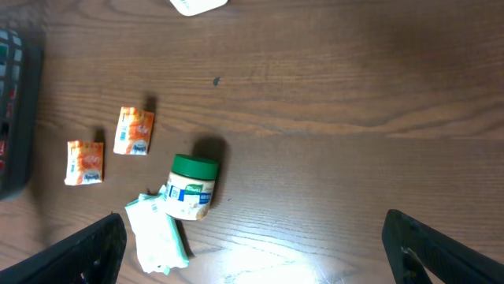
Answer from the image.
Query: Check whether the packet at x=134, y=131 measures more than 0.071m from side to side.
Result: No.
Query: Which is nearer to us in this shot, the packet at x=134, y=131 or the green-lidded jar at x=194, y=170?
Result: green-lidded jar
